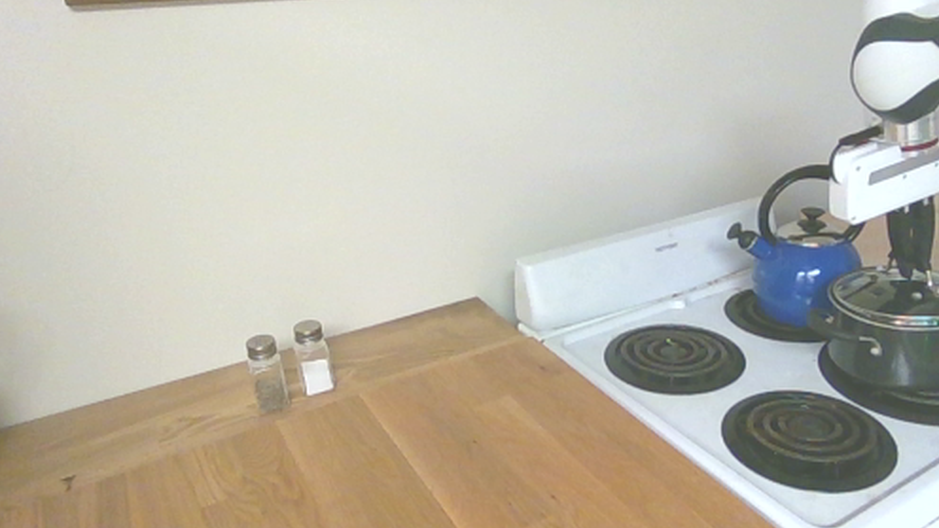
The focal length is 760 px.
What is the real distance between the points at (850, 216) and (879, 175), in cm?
5.4
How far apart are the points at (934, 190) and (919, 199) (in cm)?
2.1
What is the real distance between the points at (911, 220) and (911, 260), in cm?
4.9
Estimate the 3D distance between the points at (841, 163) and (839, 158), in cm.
0.7
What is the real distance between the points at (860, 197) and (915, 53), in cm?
20.4
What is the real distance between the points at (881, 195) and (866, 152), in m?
0.052
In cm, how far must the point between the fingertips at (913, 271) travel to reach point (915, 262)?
2.3
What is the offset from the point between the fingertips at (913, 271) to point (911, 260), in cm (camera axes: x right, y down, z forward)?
-1.3, -1.3, -2.1
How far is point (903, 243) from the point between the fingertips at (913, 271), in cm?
4.9
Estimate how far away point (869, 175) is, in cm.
81.8
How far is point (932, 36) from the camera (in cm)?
63.0
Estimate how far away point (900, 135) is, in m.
0.799
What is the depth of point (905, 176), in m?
0.831
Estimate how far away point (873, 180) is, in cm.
82.2
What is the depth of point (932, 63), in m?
0.637
